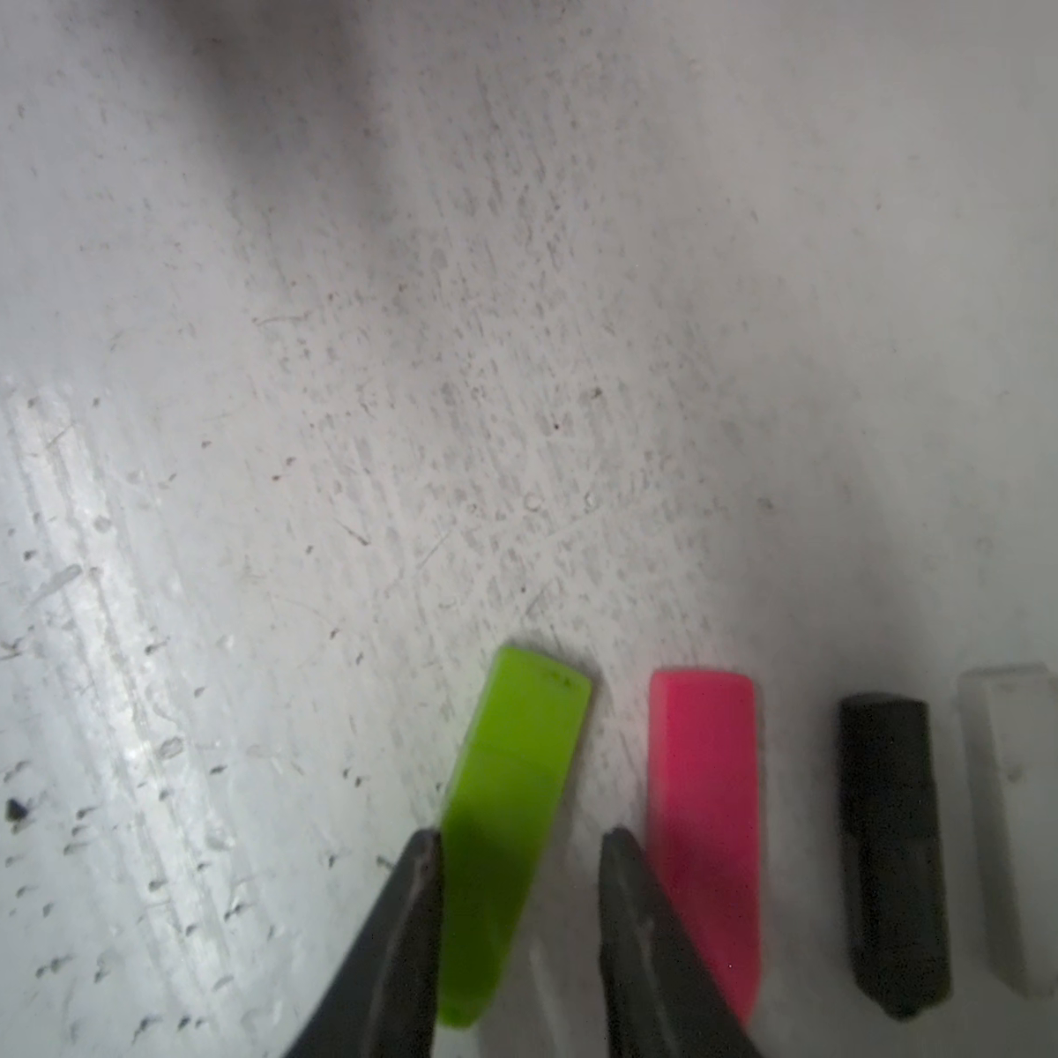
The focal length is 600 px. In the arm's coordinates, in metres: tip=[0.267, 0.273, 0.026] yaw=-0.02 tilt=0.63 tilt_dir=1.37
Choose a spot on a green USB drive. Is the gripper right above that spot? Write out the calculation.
Green USB drive: at (511, 773)
Spot straight below the gripper: (519, 849)
Offset right in the picture ≈ -0.001 m
Offset up in the picture ≈ 0.012 m
Picture right, in the arm's axes = (cos(yaw), sin(yaw)) = (cos(-0.02), sin(-0.02)) = (1.000, -0.020)
Picture up, in the arm's axes = (-sin(yaw), cos(yaw)) = (0.020, 1.000)
Move = offset right * picture right + offset up * picture up = -0.001 * (1.000, -0.020) + 0.012 * (0.020, 1.000) = (-0.001, 0.012) m
New position = tip + move = (0.267, 0.273) + (-0.001, 0.012) = (0.266, 0.285) m
Length of the move = sqrt((-0.001)^2 + 0.012^2) = 0.012 m
Lined up (within 0.02 m)? 0.012 < 0.02, so yes
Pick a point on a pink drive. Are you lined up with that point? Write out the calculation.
Pink drive: at (705, 791)
Spot straight below the gripper: (519, 849)
Offset right in the picture ≈ 0.035 m
Offset up in the picture ≈ 0.008 m
Picture right, in the arm's axes = (cos(yaw), sin(yaw)) = (cos(-0.02), sin(-0.02)) = (1.000, -0.020)
Picture up, in the arm's axes = (-sin(yaw), cos(yaw)) = (0.020, 1.000)
Move = offset right * picture right + offset up * picture up = 0.035 * (1.000, -0.020) + 0.008 * (0.020, 1.000) = (0.035, 0.007) m
New position = tip + move = (0.267, 0.273) + (0.035, 0.007) = (0.302, 0.280) m
Length of the move = sqrt(0.035^2 + 0.007^2) = 0.036 m
Lined up (within 0.02 m)? 0.036 >= 0.02, so no
